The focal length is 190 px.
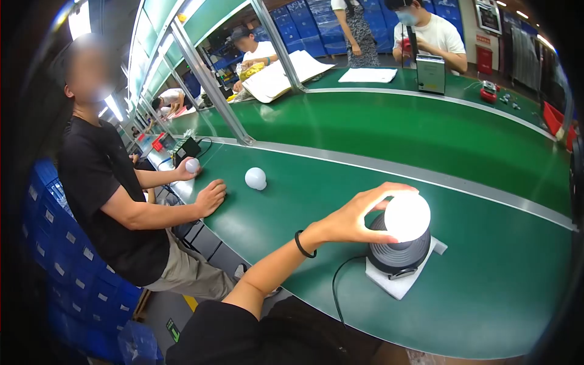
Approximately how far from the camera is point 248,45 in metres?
1.309

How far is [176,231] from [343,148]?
48.00 inches

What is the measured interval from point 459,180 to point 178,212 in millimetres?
757

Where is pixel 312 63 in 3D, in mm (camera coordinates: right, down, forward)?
(93, -797, 1078)

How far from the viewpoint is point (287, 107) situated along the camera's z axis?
44.17 inches

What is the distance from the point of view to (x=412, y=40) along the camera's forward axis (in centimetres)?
54.0

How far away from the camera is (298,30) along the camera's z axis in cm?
330.4

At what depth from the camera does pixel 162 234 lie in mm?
612

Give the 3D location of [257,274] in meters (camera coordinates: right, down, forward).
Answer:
(-0.069, 0.153, 0.279)

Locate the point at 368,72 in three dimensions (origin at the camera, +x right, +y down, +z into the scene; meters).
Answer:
(0.383, -0.600, 0.851)

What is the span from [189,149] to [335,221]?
3.064ft

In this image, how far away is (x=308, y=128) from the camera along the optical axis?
118.9 cm

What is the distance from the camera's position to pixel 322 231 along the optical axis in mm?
250

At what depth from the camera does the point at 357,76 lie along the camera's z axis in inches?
33.04

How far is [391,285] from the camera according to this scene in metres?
0.244

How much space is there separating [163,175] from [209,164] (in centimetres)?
23.1
